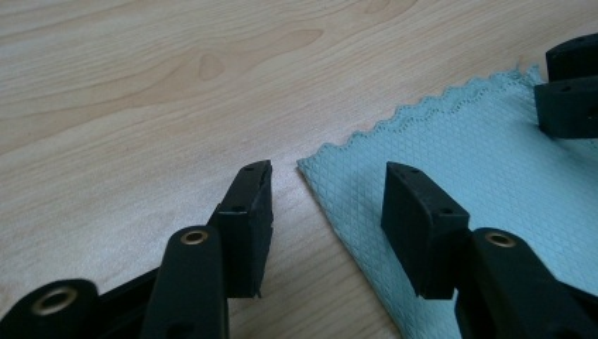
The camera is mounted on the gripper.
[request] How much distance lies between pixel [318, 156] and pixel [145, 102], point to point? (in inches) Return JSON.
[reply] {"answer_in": 3.0}
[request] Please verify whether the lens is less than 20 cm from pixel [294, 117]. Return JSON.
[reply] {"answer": true}
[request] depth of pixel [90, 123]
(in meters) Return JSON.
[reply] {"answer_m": 0.121}
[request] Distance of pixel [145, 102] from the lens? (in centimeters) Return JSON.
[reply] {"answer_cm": 12.7}
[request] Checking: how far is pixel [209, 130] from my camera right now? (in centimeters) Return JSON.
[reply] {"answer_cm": 12.4}
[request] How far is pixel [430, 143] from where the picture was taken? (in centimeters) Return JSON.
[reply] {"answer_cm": 12.9}
